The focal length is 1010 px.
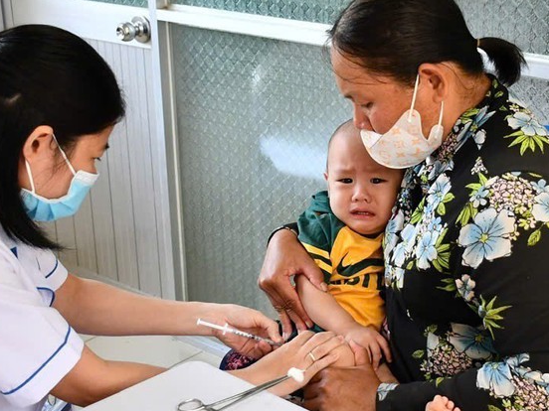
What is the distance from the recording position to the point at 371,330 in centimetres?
165

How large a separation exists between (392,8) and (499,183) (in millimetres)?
290

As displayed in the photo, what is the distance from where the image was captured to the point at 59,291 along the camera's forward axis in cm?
178

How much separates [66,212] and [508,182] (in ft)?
2.15

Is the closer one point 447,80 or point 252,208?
point 447,80

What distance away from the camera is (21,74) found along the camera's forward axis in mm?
1394

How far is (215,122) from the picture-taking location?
2902 millimetres

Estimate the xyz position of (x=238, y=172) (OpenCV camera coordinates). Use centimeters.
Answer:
(-10, -9, 289)

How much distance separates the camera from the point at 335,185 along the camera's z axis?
5.81ft

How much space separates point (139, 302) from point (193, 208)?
4.06 feet

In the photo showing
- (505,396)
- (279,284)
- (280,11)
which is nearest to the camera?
(505,396)

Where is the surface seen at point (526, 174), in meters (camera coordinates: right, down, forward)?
(0.34, -0.04, 1.38)

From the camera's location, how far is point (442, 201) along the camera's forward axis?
147cm

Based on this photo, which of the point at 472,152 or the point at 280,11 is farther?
the point at 280,11

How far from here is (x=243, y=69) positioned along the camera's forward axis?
275 centimetres

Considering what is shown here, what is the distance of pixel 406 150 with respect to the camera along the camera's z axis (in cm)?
152

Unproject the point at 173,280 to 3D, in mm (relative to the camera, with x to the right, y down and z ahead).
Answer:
(-314, 233, 3149)

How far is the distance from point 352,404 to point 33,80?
65 centimetres

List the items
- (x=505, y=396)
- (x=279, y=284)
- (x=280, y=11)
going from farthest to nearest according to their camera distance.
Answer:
(x=280, y=11) > (x=279, y=284) > (x=505, y=396)

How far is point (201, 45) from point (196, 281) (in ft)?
2.44

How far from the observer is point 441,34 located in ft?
4.76

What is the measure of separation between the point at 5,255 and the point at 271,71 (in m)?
1.43

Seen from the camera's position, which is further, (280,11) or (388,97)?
(280,11)
